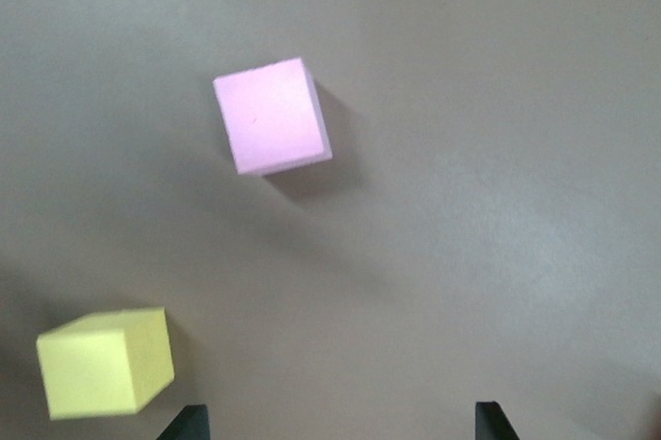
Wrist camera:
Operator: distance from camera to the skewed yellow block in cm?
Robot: 31.6
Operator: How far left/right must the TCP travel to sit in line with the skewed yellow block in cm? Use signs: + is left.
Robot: +17.5
